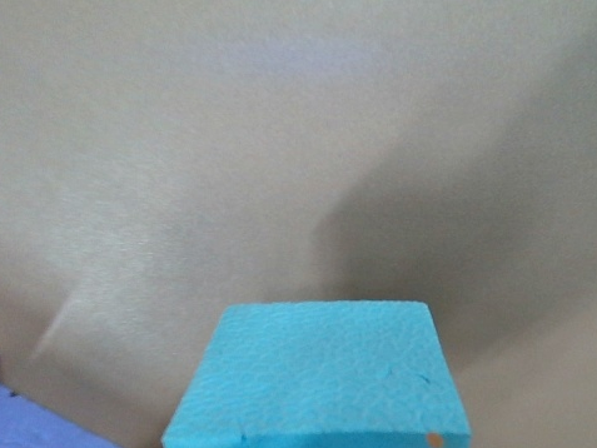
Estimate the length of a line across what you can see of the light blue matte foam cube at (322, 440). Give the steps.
True span ≈ 5.8 cm
Endpoints: (163, 440), (468, 440)
Span in the image = 468 − 163 = 305 px
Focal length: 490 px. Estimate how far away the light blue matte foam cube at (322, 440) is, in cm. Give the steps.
Depth = focal length × true span ÷ span in the image = 490 × 5.8 ÷ 305 = 9.3 cm
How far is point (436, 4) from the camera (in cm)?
14.8
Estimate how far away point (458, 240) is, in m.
0.177
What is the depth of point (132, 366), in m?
0.200
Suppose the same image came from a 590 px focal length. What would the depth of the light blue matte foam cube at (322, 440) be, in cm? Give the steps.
Depth = focal length × true span ÷ span in the image = 590 × 5.8 ÷ 305 = 11.2 cm
